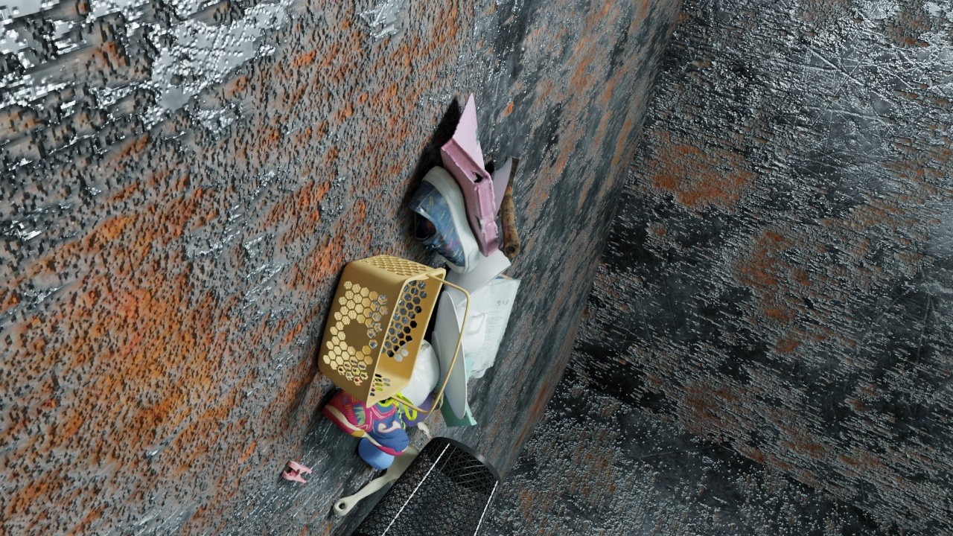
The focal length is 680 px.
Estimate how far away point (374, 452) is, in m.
1.21
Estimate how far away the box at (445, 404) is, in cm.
137.7
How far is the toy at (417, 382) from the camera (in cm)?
119.5
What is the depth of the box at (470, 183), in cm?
105.3
